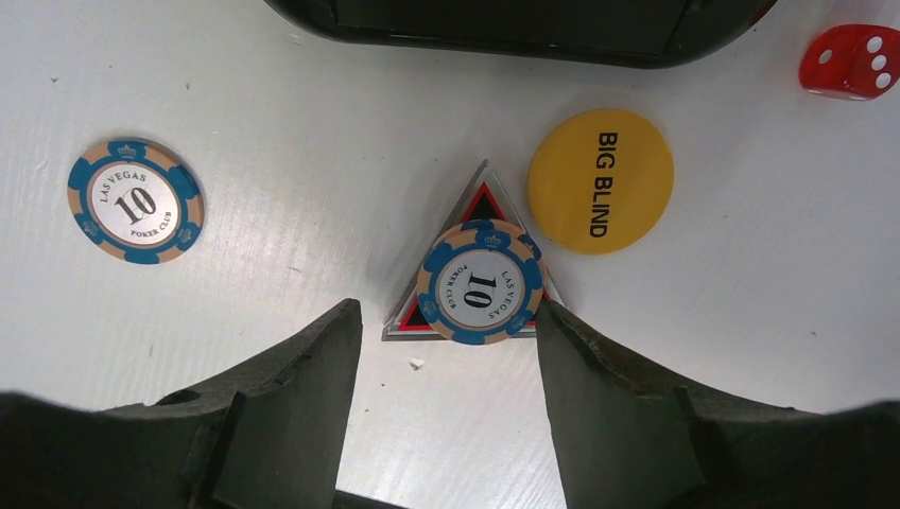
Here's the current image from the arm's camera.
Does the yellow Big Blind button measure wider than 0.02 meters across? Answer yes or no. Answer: yes
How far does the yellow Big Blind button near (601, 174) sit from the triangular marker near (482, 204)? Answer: 0.040 meters
